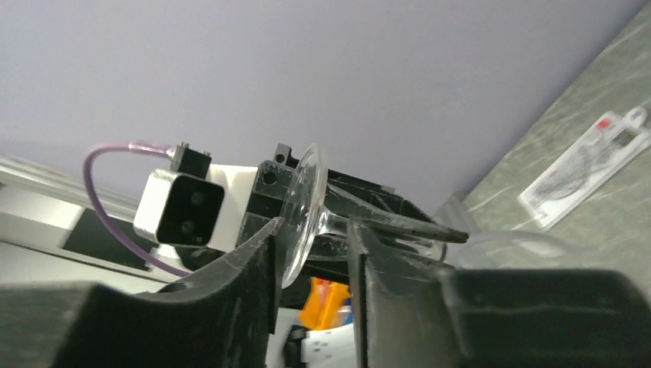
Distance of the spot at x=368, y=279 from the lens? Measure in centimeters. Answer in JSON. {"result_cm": 8.7}
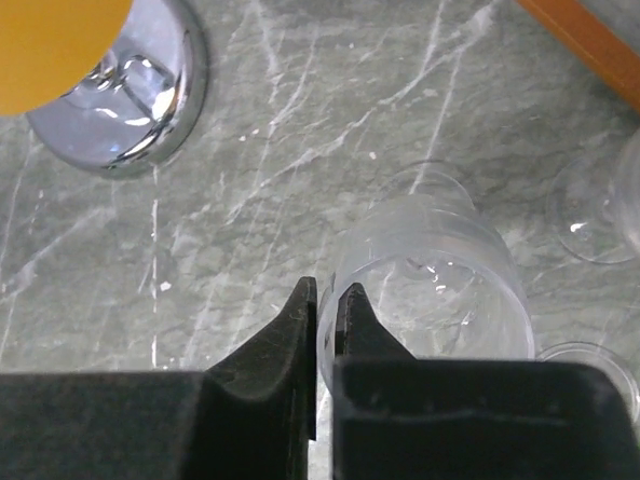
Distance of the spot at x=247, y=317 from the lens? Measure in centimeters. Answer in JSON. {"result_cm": 33.3}
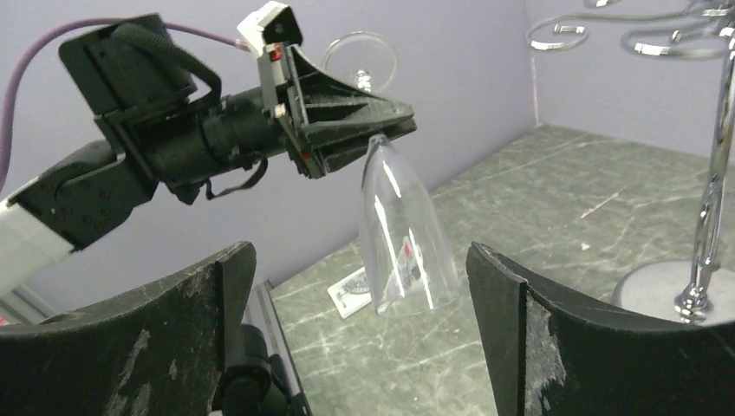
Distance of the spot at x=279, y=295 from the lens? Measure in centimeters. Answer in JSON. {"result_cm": 68.8}
